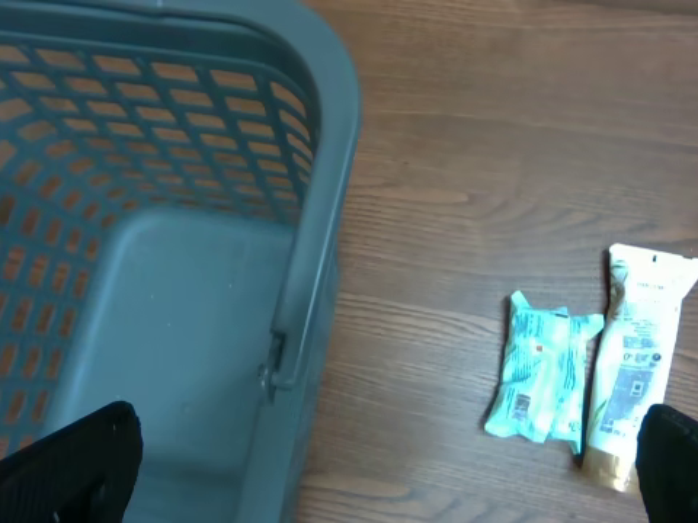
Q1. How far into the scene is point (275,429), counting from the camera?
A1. about 19.4 centimetres

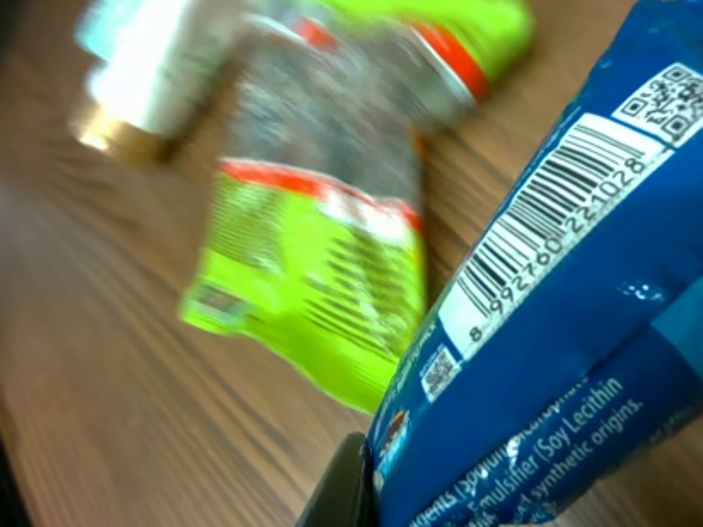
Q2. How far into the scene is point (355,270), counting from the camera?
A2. about 21.8 centimetres

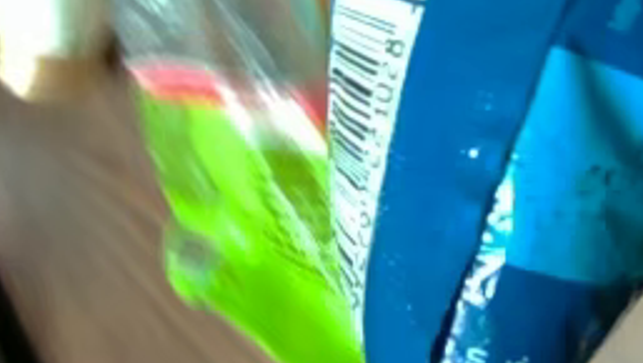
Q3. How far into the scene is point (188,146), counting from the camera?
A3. about 27.7 centimetres

